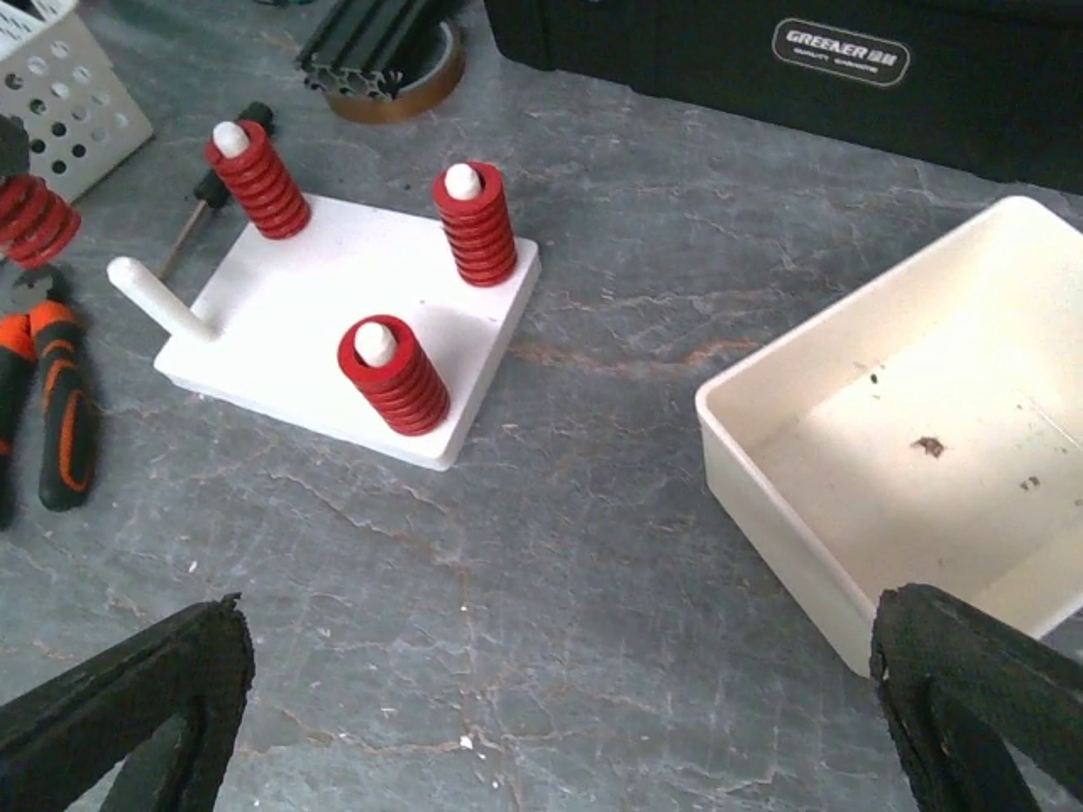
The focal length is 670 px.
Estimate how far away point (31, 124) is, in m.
0.36
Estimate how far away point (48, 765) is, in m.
0.07
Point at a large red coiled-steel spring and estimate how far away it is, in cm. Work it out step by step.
Pixel: (403, 389)
Edge pixels: (368, 399), (424, 350)
Apparent size = √((424 - 368)² + (399 - 350)²) = 74 px
Physical size ≈ 2.8 cm
Depth = focal length · physical size / apparent size = 670 · 2.8 / 74 = 25.4 cm
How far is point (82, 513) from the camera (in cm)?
31.3
